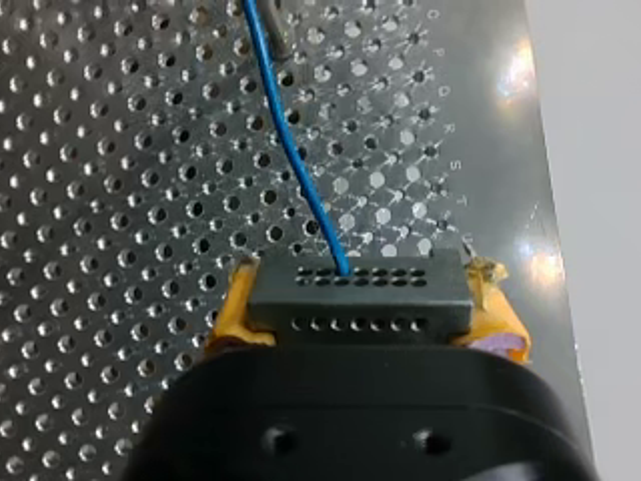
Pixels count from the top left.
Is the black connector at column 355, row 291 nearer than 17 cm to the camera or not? yes
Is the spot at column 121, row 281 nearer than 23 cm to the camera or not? no
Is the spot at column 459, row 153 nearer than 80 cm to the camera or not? yes
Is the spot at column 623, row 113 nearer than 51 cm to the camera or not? yes
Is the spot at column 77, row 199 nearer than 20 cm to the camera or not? no
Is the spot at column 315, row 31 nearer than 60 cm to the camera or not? yes
